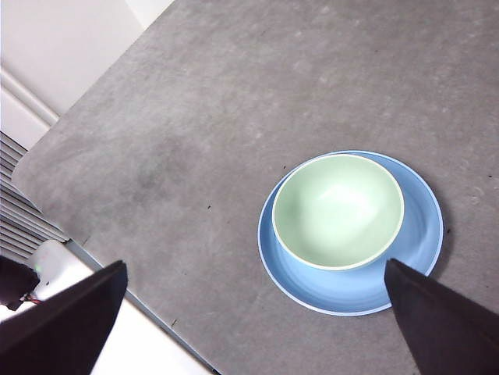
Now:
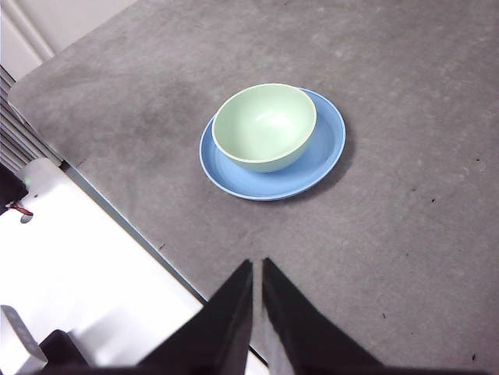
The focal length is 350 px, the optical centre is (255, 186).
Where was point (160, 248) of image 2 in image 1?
[172, 325]
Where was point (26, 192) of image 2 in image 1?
[38, 281]
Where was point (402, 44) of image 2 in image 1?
[388, 56]
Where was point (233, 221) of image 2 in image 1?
[241, 284]
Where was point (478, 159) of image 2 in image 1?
[490, 176]
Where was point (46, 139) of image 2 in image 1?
[51, 219]
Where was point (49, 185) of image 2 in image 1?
[59, 269]
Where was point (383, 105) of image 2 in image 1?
[378, 129]
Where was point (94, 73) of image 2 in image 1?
[88, 141]
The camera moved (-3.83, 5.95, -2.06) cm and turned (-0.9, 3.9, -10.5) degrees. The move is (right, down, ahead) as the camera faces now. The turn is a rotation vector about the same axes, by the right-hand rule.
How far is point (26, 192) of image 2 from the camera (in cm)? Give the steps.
In image 1: (38, 281)
Lens distortion: small
With the camera's turn undone = (38, 281) rotated by (0.9, -3.9, 10.5) degrees = (-10, 234)
Disparity in y = 234 - 192 = 42 px
Pixels from centre = 234 - 186 = 48 px
Depth = (focal length × move down - pixels from centre × move ahead) / disparity = (350 × 5.95 - 48 × (-2.06)) / 42 = (2082.5 - (-98.88)) / 42 = 2181.38 / 42 = 51.9 cm
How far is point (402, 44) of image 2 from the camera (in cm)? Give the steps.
In image 1: (388, 56)
Lens distortion: small
With the camera's turn undone = (388, 56) rotated by (0.9, -3.9, 10.5) degrees = (383, 77)
Disparity in y = 77 - 44 = 33 px
Pixels from centre = 77 - 186 = -109 px
Depth = (focal length × move down - pixels from centre × move ahead) / disparity = (350 × 5.95 - (-109) × (-2.06)) / 33 = (2082.5 - 224.54) / 33 = 1857.96 / 33 = 56.3 cm
